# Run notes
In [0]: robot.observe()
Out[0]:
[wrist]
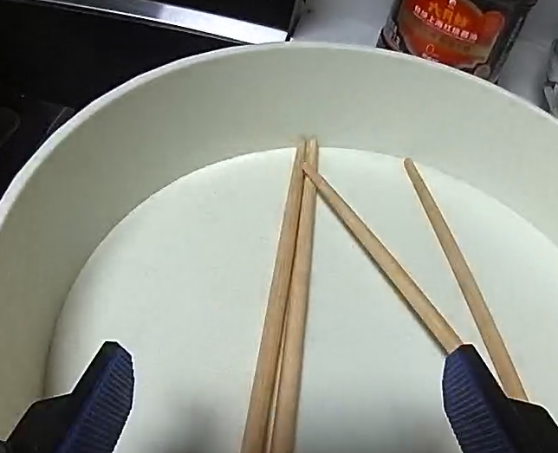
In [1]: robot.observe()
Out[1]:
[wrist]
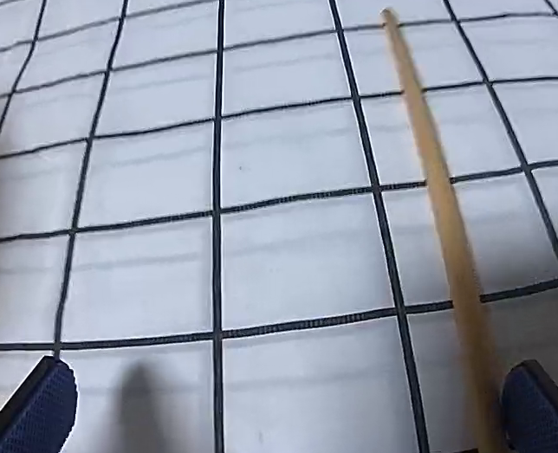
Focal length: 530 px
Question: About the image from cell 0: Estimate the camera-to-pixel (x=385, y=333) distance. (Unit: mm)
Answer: Roughly 207mm.

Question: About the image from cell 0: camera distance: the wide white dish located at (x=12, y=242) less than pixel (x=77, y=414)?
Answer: No.

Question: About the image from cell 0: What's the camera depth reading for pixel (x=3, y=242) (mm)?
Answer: The camera is 139mm from pixel (x=3, y=242).

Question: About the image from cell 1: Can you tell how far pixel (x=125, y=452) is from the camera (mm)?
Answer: Roughly 120mm.

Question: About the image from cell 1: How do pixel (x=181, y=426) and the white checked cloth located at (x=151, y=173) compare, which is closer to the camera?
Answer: It's pixel (x=181, y=426).

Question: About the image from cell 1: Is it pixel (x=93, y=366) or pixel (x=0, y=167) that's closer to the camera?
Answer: The nearer one is pixel (x=93, y=366).

